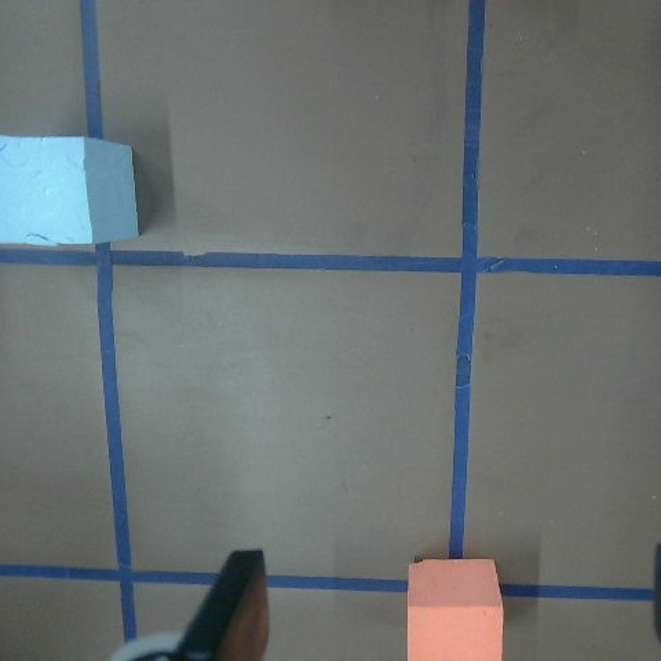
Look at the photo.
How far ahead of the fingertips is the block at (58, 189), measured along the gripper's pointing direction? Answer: 21.3 centimeters.
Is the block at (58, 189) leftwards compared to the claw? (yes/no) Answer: Yes.
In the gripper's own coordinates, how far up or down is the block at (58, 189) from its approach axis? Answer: Up: 11.7 centimeters.
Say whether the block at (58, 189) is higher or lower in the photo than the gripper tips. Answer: Higher.
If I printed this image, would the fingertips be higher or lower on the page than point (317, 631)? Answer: Higher.
